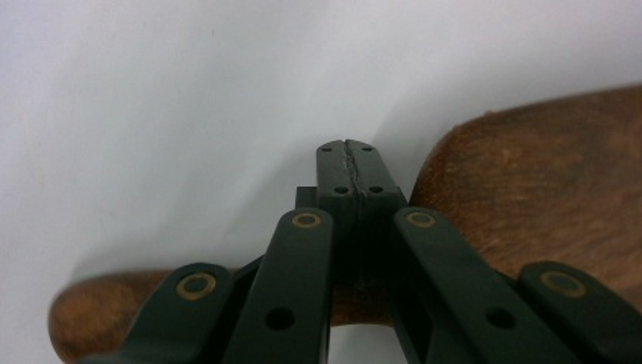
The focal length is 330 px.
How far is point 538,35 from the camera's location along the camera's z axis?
11.1cm

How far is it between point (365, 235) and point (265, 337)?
0.041 metres

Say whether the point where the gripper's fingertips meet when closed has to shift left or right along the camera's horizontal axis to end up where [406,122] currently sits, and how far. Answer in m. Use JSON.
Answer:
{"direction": "right", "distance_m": 0.024}

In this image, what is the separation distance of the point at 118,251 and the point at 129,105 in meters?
0.049

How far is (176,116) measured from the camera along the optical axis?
108mm

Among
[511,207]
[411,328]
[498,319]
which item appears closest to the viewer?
[498,319]

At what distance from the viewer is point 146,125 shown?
10.8 centimetres

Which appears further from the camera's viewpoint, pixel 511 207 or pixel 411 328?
pixel 511 207

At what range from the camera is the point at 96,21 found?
0.345 ft

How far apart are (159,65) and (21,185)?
6.0cm

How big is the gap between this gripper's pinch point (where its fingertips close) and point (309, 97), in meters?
0.025

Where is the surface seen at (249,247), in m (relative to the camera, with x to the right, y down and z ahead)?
(-0.025, 0.022, 0.112)

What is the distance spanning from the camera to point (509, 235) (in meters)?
0.099

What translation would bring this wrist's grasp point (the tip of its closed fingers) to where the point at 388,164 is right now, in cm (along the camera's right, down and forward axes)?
(1.8, -0.1, 0.2)

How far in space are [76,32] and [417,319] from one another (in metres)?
0.132

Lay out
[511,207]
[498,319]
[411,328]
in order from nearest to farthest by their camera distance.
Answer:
[498,319], [411,328], [511,207]

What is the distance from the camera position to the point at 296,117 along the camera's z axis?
0.110 m

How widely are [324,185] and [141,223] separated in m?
0.068

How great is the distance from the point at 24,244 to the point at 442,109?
0.147 meters

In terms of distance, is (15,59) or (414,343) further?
(15,59)

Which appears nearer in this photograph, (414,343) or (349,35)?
(414,343)

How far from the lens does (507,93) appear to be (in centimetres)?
11.2

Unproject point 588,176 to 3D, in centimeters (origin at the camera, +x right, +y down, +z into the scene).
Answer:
(8.0, -0.2, 9.7)

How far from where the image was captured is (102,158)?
10.8 centimetres

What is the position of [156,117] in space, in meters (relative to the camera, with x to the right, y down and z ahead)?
(-0.054, -0.021, 0.108)

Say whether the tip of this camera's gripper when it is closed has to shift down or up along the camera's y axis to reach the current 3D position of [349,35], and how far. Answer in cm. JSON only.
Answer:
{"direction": "up", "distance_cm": 4.4}

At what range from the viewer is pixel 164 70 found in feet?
0.352
